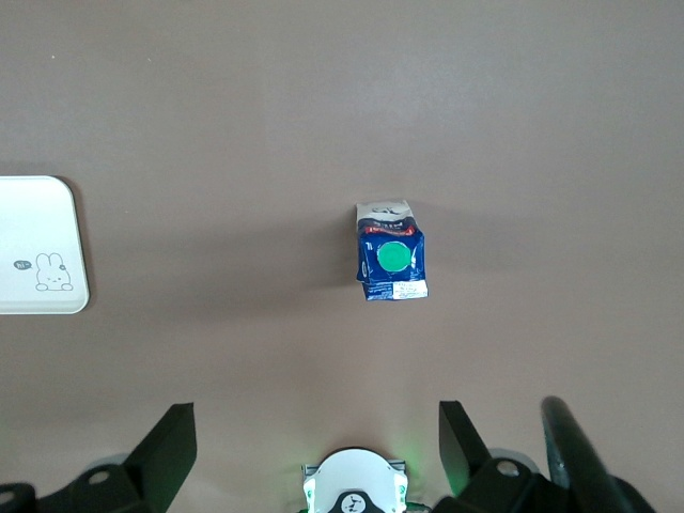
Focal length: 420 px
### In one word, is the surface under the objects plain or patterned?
Plain

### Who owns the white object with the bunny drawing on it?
I can't tell from the photo who owns it.

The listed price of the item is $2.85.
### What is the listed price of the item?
It is $2.85.

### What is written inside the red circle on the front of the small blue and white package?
The circle is green, not red, and it looks blank.

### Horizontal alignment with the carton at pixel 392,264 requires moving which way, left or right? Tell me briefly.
Hmm, right.

